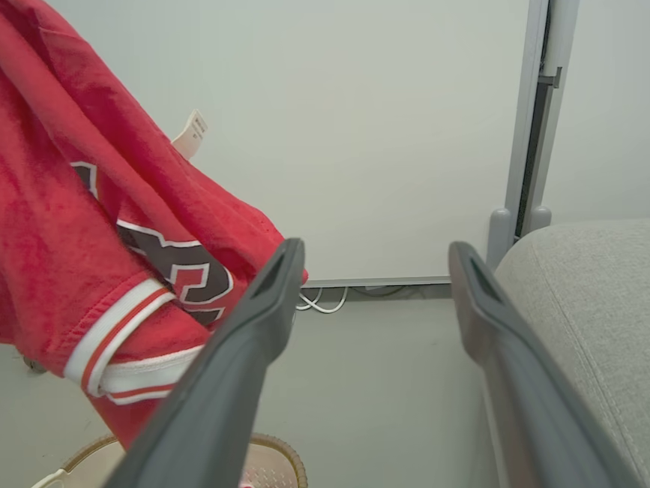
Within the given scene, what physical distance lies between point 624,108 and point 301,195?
609mm

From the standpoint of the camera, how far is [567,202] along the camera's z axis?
0.664 m

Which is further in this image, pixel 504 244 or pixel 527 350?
pixel 504 244

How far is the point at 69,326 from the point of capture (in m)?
0.175

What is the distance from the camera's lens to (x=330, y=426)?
623 mm

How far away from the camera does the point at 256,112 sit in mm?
667

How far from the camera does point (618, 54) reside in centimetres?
51.7

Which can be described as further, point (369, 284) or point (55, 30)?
point (369, 284)

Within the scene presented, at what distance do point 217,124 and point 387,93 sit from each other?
0.311m

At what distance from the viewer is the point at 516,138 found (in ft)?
2.024

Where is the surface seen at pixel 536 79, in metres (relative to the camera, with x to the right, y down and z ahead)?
(0.355, -0.278, 0.564)

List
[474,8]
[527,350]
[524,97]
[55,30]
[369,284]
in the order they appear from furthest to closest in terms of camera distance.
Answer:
[369,284] > [524,97] > [474,8] > [55,30] > [527,350]

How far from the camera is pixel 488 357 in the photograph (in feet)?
0.231

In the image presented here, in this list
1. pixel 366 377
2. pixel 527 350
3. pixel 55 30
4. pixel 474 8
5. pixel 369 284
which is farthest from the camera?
pixel 369 284

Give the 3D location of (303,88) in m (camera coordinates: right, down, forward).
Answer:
(-0.037, -0.267, 0.633)

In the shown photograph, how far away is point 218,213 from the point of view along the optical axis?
0.665 feet

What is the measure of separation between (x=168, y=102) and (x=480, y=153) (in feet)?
1.868

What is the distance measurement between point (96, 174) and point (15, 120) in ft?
0.132

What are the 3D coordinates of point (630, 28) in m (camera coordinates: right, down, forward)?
(0.480, -0.344, 0.494)

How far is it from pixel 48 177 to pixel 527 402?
20.1 cm

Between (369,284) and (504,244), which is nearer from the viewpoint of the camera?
(504,244)

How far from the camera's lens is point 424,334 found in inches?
30.03

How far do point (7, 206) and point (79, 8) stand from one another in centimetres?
64.0
